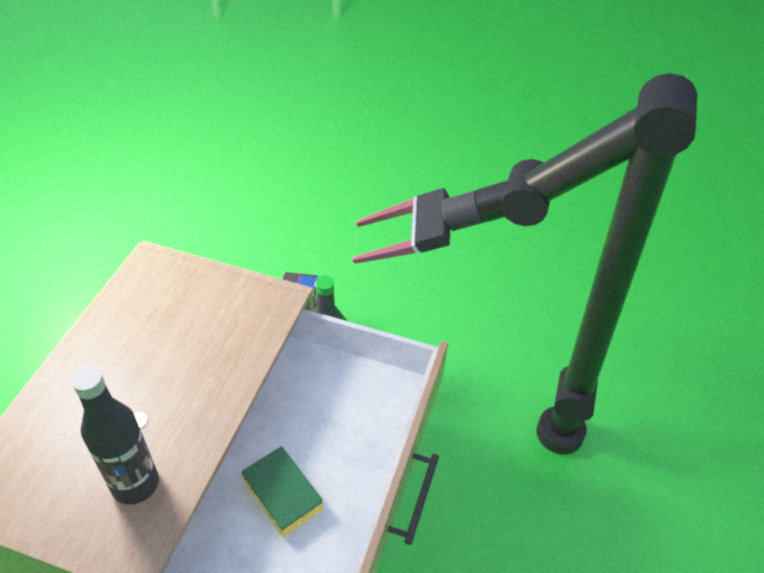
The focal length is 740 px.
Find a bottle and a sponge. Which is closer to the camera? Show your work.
Bottle: pixel (114, 439), depth ~ 80.7 cm
Sponge: pixel (282, 491), depth ~ 100.6 cm
Compare the depths: 80.7 < 100.6
Answer: bottle
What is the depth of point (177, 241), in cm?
167.1
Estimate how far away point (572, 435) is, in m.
1.329
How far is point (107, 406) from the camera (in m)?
0.786
